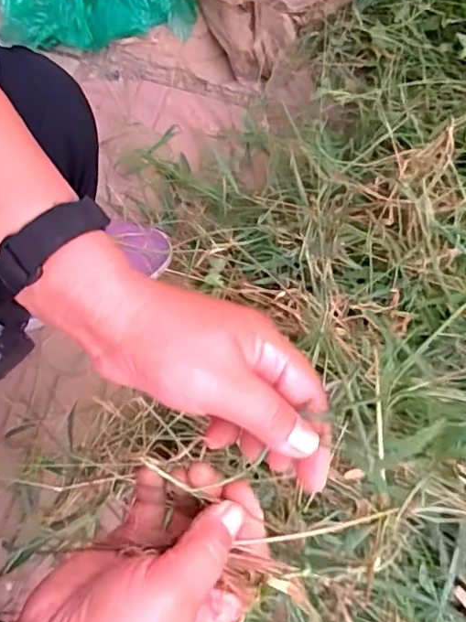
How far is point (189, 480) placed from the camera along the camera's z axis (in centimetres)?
31.7

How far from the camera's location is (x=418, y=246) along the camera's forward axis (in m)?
0.636

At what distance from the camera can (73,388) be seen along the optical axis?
2.426 ft

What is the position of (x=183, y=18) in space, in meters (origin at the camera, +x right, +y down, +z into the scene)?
(-0.095, -0.529, 0.914)

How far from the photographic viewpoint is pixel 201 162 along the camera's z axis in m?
0.859

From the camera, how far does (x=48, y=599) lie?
0.944 feet

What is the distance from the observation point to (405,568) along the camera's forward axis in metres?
0.660

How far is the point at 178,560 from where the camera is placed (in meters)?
0.284

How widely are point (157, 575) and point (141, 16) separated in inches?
34.40

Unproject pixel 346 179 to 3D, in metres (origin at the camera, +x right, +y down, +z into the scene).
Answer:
(0.134, -0.171, 0.677)

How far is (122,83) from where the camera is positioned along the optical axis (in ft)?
2.914

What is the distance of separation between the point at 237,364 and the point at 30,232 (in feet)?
0.412

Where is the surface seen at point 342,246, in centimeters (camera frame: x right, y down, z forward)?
(12.8, -8.8, 68.1)

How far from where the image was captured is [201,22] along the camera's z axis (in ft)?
2.997
